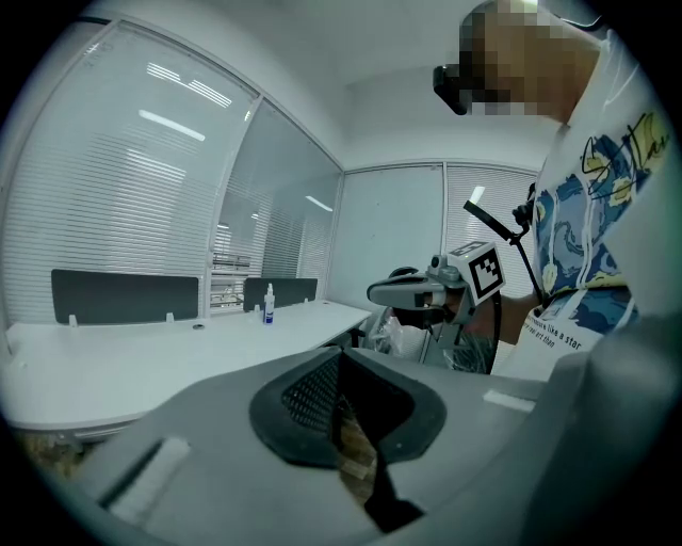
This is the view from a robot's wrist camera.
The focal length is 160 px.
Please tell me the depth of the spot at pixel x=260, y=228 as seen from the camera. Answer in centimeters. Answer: 108.3 cm
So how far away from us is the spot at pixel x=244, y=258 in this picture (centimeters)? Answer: 100.6 cm
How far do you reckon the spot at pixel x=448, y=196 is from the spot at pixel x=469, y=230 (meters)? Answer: 0.381 m
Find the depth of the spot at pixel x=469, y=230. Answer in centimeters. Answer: 118.8 cm
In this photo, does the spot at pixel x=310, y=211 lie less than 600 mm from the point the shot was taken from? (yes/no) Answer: no
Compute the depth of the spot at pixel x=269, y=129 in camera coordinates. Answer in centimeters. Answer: 95.0 cm
